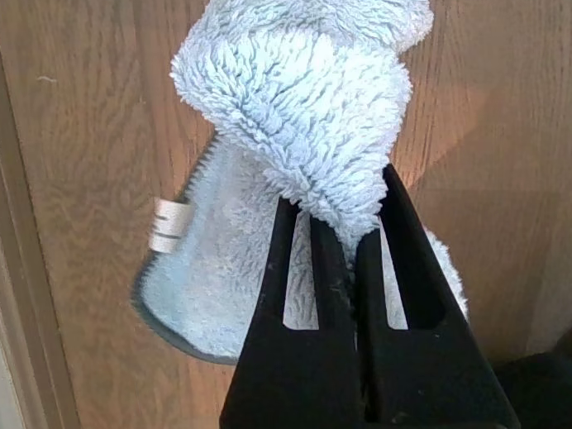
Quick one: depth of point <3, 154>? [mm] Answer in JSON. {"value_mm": 459}
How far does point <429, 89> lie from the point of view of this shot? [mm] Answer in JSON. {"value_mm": 448}
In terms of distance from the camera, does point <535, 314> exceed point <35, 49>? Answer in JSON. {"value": true}
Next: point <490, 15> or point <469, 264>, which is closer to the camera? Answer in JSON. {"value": "point <490, 15>"}
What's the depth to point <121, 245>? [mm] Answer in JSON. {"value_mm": 520}
